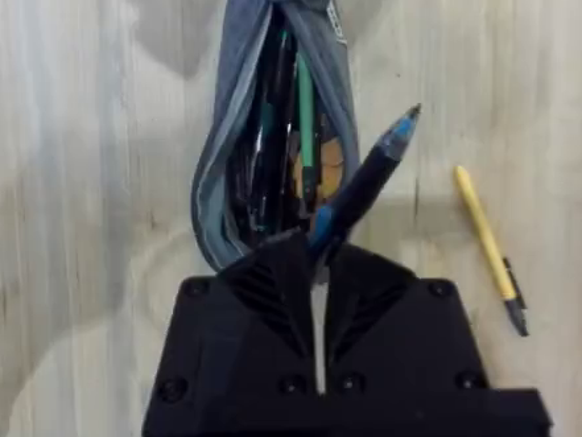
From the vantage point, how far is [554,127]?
0.363 meters

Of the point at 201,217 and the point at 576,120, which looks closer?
the point at 201,217

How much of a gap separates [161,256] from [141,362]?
0.090 metres

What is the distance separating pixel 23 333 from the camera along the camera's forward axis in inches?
16.00

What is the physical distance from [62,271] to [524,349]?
0.378 m

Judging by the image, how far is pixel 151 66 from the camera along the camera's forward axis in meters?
0.379

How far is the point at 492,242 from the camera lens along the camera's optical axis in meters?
0.366

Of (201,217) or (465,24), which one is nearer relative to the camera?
(201,217)

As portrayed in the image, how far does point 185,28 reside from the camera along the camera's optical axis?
14.77 inches

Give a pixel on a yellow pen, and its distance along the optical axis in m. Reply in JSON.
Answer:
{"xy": [488, 246], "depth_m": 0.366}

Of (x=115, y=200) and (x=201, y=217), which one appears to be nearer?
(x=201, y=217)

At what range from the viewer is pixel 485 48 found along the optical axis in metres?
0.362

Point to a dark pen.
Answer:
(366,185)

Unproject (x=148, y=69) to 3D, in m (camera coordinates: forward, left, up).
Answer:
(0.380, 0.110, 0.116)

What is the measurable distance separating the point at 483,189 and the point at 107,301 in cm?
31.4

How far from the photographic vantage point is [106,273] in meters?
0.397

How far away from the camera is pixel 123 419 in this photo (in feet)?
1.338

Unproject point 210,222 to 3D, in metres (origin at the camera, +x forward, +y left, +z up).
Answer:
(0.313, 0.051, -0.003)

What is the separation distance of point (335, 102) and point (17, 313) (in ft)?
1.025
